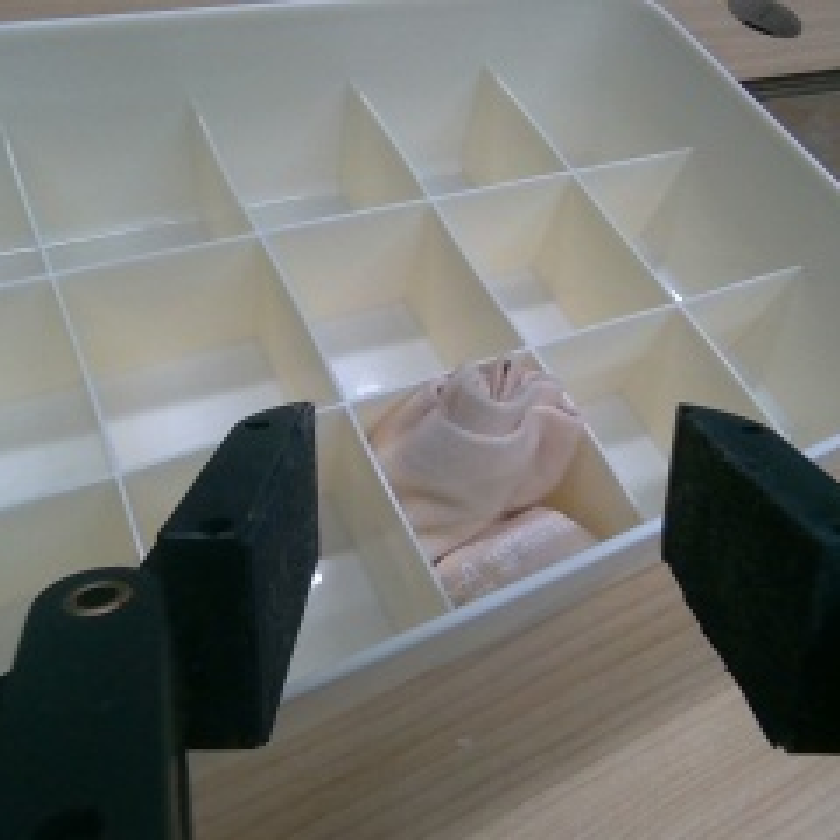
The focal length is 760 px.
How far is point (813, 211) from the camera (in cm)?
24.9
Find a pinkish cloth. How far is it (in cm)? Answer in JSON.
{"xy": [474, 442], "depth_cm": 18.1}
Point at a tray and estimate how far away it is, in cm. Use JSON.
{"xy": [92, 232], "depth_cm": 26.4}
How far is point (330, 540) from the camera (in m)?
0.223
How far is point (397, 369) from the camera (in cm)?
26.1
